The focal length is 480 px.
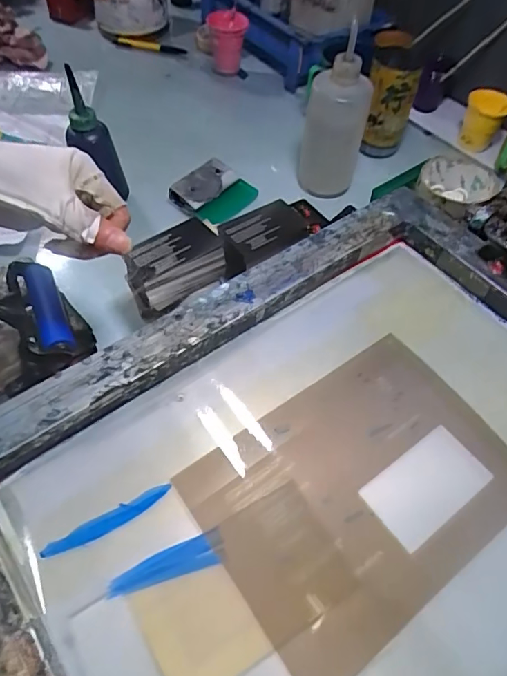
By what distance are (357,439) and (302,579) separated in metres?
0.107

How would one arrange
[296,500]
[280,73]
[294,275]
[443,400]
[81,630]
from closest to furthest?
1. [81,630]
2. [296,500]
3. [443,400]
4. [294,275]
5. [280,73]

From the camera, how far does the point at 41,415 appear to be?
0.341 metres

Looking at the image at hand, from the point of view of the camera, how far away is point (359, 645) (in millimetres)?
290

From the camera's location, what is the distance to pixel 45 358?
0.416 metres

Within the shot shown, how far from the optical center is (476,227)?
46.7 centimetres

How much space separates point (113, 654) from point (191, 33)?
3.597 ft

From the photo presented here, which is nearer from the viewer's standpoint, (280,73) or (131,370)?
(131,370)

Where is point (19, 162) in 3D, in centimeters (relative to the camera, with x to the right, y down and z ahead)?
(-16.7, -12.5, 34.3)

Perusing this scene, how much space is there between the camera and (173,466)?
0.348 meters

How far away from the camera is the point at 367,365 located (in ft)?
1.308

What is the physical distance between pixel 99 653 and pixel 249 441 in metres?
0.160

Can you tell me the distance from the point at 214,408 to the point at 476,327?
0.237m

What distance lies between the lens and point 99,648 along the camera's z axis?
286 mm

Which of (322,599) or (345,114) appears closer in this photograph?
(322,599)

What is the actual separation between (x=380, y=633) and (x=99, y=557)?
18.2 cm

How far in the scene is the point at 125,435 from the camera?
1.194 ft

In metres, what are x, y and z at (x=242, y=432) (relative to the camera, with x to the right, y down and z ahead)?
(-0.009, 0.071, 0.362)

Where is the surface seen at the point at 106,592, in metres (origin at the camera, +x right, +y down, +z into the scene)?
(-0.092, 0.159, 0.302)

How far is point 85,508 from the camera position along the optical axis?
33.0 centimetres

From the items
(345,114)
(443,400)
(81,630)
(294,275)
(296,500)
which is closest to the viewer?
(81,630)

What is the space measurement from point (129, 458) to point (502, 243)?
0.354m

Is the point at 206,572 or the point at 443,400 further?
the point at 443,400
